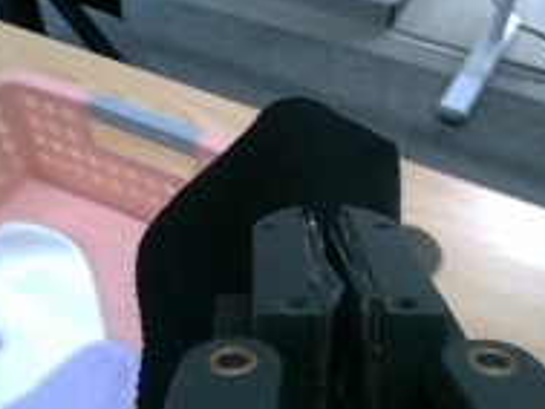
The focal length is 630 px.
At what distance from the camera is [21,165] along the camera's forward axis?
17.11 inches

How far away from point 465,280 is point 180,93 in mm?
273

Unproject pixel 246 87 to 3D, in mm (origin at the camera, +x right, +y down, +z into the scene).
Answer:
(-63, -285, 1545)

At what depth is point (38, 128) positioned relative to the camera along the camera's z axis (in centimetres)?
41.7

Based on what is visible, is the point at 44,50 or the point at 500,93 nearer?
the point at 44,50

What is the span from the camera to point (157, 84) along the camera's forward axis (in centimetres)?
52.9

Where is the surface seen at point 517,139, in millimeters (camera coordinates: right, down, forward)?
(554, -146, 1425)

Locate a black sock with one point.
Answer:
(269,188)

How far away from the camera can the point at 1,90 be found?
1.309ft

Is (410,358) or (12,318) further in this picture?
(12,318)

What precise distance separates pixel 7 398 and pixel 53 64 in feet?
1.041

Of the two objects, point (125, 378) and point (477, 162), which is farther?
point (477, 162)

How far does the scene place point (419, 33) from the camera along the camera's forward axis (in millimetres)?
1703

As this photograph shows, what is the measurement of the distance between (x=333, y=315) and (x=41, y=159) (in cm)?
38.9

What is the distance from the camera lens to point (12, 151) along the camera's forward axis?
422 mm

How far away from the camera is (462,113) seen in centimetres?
143.0

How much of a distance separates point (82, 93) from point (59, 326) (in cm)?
14.4

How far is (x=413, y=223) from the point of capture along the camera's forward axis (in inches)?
16.93

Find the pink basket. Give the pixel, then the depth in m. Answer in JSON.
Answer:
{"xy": [15, 119], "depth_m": 0.416}
